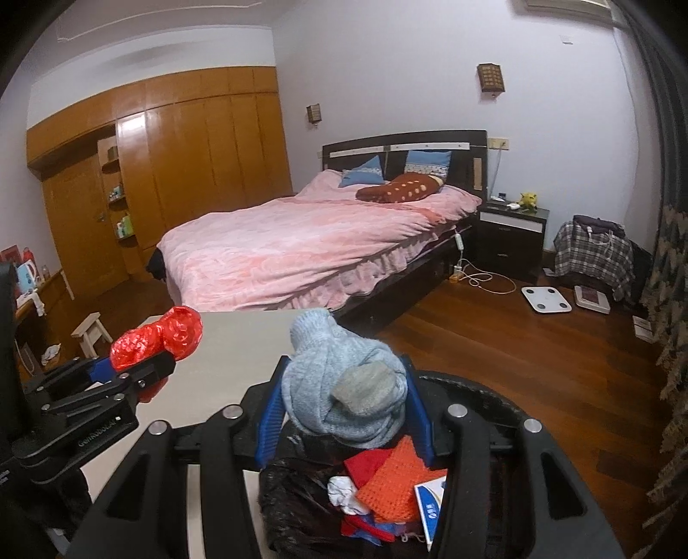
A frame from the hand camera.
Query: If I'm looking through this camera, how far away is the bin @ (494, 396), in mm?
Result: Looks like 313 millimetres.
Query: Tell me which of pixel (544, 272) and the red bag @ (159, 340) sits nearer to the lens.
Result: Should be the red bag @ (159, 340).
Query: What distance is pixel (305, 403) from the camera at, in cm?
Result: That's 8.7 centimetres.
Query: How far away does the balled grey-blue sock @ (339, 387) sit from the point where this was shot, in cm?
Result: That's 8.5 centimetres.
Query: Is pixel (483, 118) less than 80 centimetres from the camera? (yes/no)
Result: No.
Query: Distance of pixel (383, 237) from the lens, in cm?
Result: 117.6 centimetres or so.
